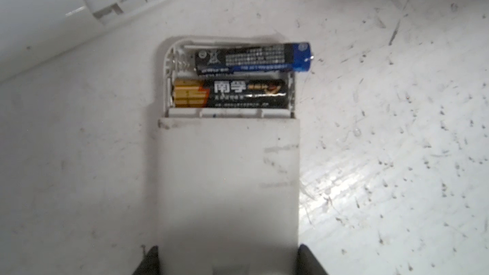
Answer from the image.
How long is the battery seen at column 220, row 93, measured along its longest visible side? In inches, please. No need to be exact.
2 inches
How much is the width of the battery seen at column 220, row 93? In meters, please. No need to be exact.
0.01 meters
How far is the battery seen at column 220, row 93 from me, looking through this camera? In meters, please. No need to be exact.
0.09 meters
